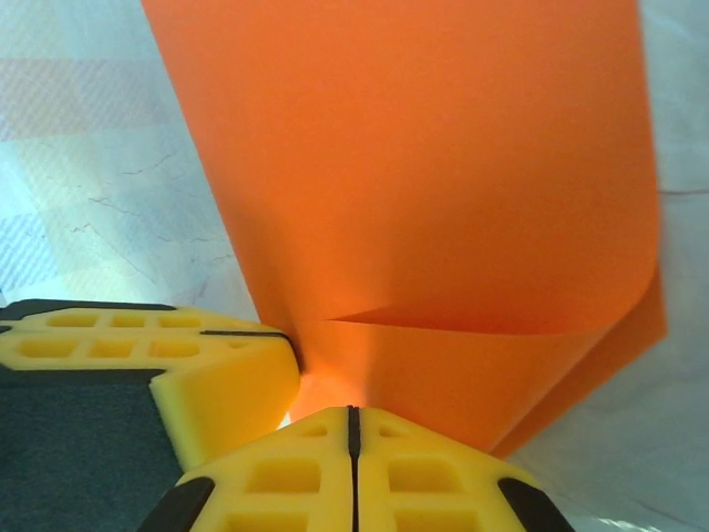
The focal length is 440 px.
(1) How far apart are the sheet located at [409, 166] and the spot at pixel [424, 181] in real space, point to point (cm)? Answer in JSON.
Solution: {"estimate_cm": 0.4}
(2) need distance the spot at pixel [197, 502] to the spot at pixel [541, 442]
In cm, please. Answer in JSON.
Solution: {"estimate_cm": 5.6}
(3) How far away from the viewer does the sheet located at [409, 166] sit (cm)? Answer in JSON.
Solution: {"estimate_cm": 7.4}
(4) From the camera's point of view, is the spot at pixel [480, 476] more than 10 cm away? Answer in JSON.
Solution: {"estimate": false}
